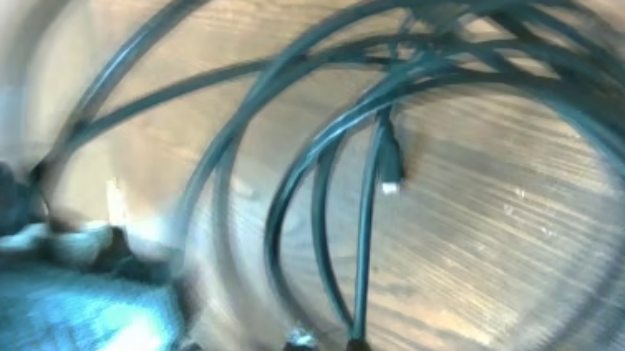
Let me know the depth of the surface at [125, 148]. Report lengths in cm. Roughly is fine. 75 cm
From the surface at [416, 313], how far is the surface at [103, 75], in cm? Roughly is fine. 62 cm
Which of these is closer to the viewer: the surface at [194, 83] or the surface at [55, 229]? The surface at [55, 229]
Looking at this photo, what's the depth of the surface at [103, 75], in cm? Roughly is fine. 76 cm
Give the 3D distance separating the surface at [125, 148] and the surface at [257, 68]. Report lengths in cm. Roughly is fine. 41 cm
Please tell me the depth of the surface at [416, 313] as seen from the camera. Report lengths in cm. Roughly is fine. 31 cm
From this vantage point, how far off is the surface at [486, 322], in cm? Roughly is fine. 26 cm
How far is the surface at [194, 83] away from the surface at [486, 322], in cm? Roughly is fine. 35 cm
